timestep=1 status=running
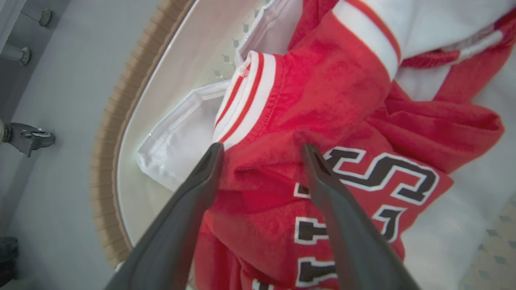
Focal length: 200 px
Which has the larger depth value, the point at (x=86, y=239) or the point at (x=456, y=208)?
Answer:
The point at (x=86, y=239)
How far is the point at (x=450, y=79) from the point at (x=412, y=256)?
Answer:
131mm
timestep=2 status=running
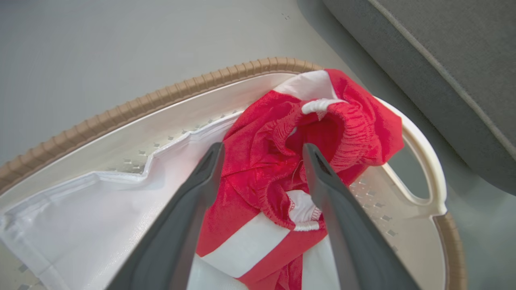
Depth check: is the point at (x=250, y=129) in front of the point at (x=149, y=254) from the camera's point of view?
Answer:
No
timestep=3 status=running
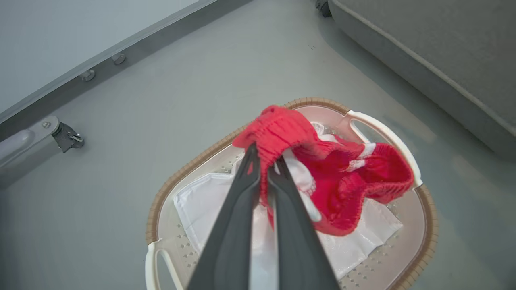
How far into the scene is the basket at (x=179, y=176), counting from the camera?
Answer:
244mm
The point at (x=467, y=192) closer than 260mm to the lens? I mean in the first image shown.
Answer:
Yes
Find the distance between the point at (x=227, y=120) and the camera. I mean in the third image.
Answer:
435mm
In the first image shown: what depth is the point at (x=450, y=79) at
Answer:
129mm
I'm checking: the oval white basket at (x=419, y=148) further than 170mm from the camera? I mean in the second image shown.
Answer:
No
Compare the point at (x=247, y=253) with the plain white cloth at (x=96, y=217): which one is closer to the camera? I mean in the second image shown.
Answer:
The plain white cloth at (x=96, y=217)
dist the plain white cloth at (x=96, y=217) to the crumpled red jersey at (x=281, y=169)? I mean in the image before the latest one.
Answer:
156mm
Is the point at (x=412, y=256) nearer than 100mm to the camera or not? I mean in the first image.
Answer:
No
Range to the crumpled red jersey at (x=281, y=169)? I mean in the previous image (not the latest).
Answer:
174mm
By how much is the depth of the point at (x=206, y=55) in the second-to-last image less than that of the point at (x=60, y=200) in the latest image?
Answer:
59mm
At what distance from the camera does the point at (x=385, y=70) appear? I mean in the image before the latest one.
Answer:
358mm
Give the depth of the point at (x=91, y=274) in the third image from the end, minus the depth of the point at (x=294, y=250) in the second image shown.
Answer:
142mm
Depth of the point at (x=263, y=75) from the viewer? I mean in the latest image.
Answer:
473mm
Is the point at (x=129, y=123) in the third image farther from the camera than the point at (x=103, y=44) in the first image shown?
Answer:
Yes
